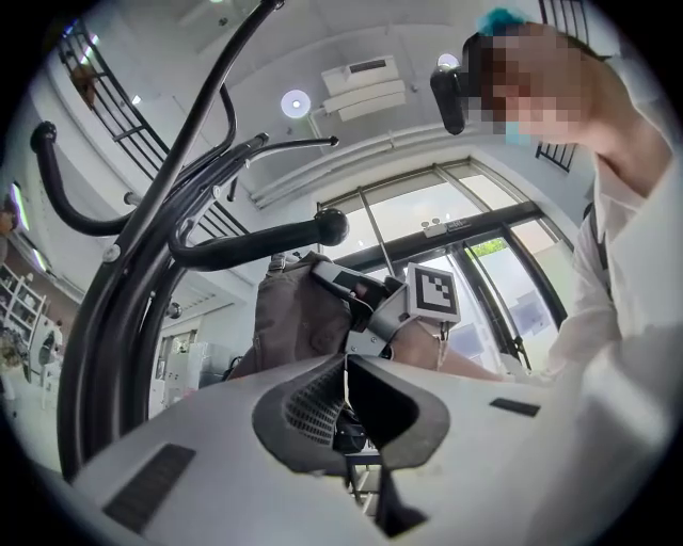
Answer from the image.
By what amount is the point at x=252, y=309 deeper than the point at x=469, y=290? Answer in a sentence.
The depth offset of the point at x=252, y=309 relative to the point at x=469, y=290 is 0.49 m.
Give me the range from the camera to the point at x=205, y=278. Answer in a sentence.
The camera is separated from the point at x=205, y=278 by 1.52 m.
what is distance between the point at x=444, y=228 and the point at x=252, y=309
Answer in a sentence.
Going straight from the point at x=444, y=228 to the point at x=252, y=309 covers 2.67 m.
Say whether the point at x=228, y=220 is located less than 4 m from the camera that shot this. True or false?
True
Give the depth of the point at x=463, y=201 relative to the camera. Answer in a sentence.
By my estimate, the point at x=463, y=201 is 2.09 m from the camera.
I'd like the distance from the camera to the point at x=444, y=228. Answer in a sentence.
The distance between the lens and the point at x=444, y=228 is 1.77 m.
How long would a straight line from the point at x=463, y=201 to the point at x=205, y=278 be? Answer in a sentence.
Measured in 3D, the distance from the point at x=463, y=201 to the point at x=205, y=278 is 3.76 m.
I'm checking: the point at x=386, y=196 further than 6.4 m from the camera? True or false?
False
